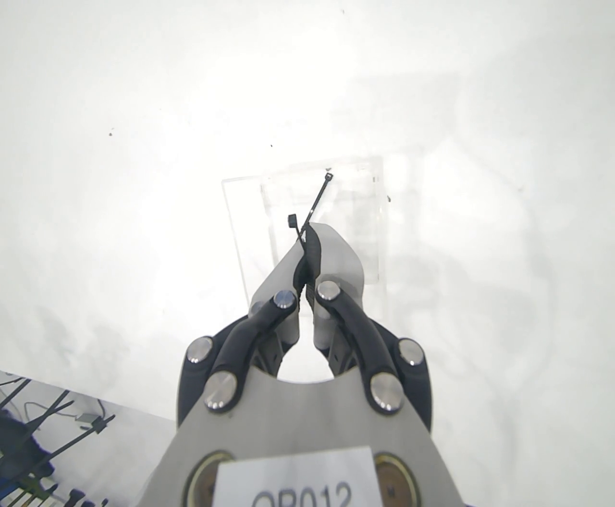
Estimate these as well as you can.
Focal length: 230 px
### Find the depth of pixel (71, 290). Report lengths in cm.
27.4

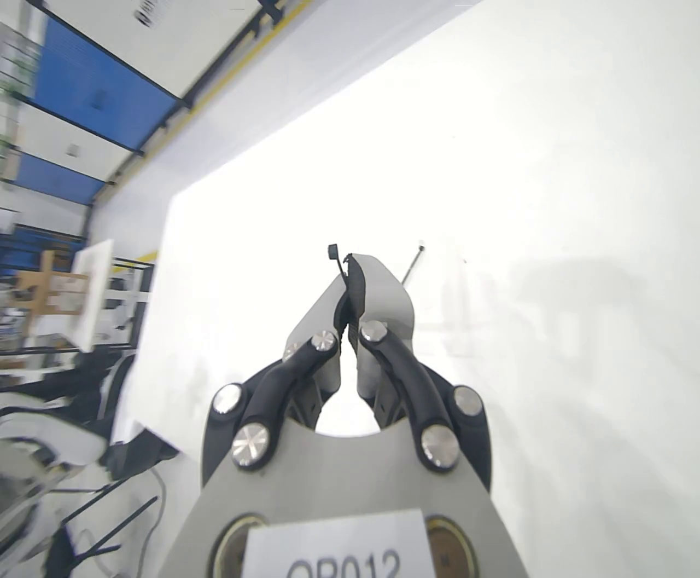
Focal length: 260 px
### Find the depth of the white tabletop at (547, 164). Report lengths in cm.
20.9

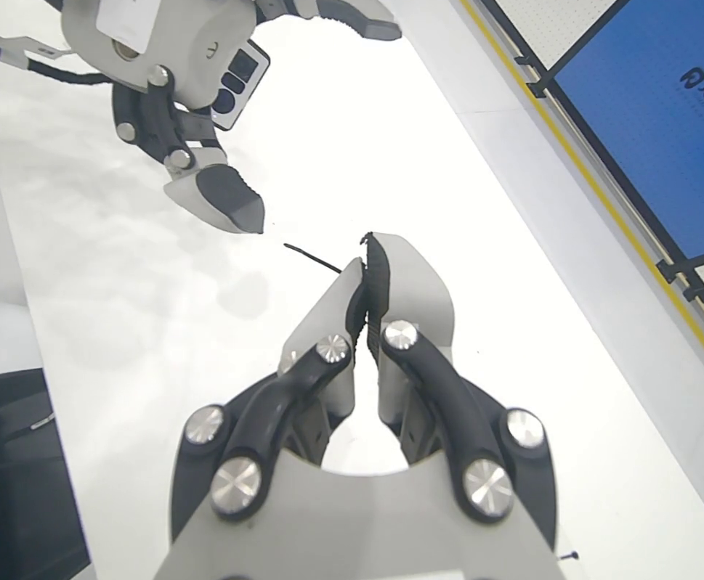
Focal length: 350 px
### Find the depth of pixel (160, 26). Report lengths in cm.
13.1

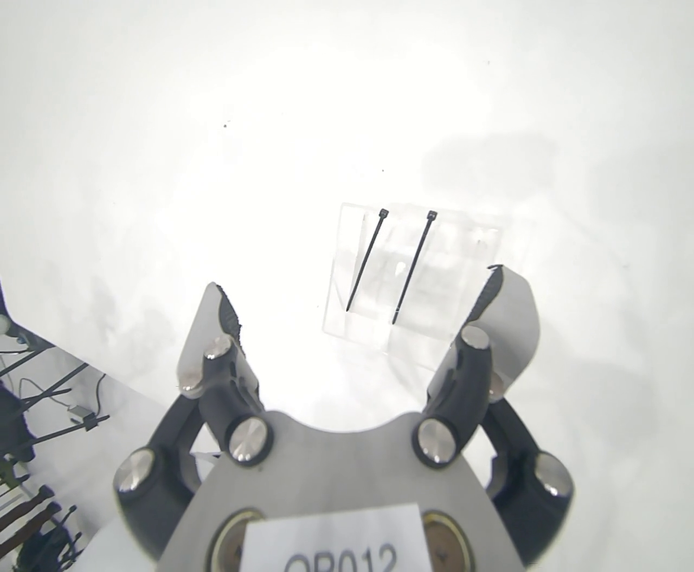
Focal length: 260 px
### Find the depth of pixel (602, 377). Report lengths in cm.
15.4

